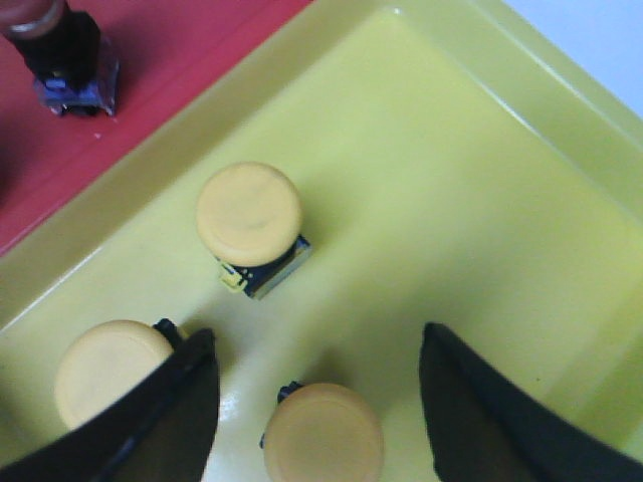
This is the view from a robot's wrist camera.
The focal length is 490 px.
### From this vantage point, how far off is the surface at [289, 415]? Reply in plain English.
In this image, the depth of the surface at [289, 415] is roughly 15.3 centimeters.

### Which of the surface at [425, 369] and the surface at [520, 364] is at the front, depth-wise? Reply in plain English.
For the surface at [425, 369] versus the surface at [520, 364], closer to the camera is the surface at [425, 369].

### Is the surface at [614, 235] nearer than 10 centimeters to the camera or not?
nope

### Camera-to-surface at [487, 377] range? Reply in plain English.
The surface at [487, 377] appears at a camera distance of 8.9 centimeters.

